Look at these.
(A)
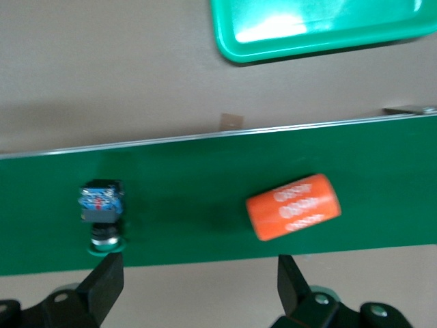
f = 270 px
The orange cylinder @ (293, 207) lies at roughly two hundred fifty-six millimetres from the camera.
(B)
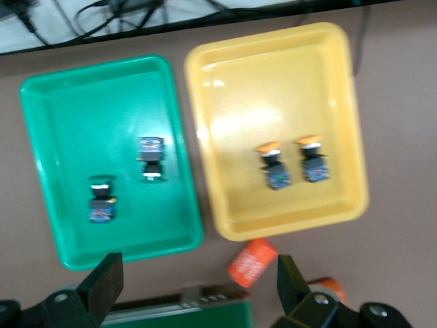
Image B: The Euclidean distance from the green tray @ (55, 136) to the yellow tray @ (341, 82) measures five hundred three millimetres.
